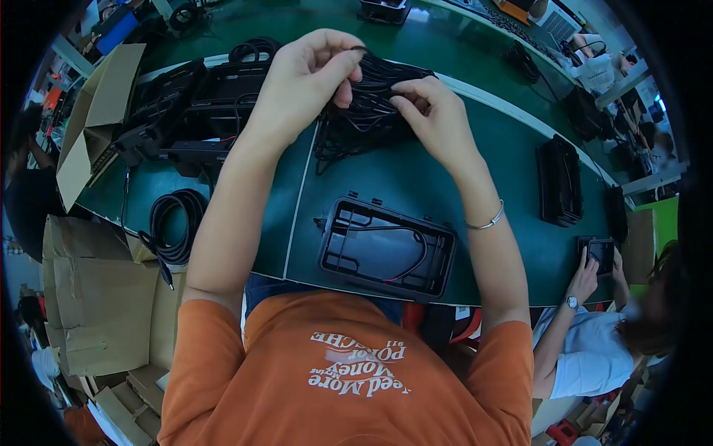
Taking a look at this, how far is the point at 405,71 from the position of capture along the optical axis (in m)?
0.318

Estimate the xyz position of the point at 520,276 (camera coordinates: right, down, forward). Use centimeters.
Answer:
(22.7, 7.0, 23.0)

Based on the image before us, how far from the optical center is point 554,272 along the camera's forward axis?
1.114 ft

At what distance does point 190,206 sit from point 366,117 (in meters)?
0.327

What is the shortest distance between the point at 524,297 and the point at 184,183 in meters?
0.583

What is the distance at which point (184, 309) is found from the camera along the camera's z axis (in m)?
0.190

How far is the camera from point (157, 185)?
0.342 metres

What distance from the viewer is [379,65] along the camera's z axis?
0.312 meters

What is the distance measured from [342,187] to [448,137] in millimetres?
182

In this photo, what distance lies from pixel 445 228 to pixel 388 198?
0.105 metres

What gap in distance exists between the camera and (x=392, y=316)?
50.4 cm

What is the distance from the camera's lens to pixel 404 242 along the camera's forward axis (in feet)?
1.032

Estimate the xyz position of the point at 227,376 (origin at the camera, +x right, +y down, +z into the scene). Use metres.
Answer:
(-0.116, 0.147, 0.159)

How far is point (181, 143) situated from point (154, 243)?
0.644 ft

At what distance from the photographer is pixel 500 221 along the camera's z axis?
0.232 m

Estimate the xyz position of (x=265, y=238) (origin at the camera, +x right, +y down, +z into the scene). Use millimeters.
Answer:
(-132, 23, 346)

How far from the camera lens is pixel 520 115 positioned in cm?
36.2
